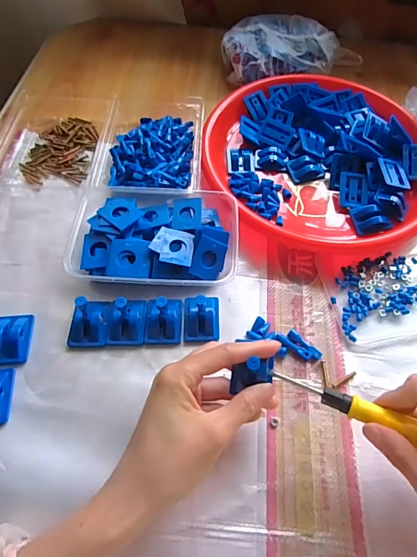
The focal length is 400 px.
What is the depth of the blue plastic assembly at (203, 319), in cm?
38.2
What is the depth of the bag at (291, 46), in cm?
62.6
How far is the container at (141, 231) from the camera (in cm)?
42.1
